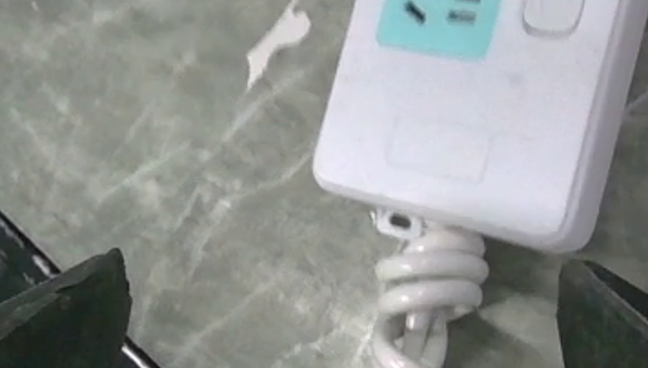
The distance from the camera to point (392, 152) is 21.6 centimetres.
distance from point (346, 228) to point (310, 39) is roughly 6.7 centimetres
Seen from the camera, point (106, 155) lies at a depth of 31.5 centimetres.
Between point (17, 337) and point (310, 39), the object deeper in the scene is point (310, 39).
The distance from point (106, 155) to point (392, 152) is 14.4 centimetres.
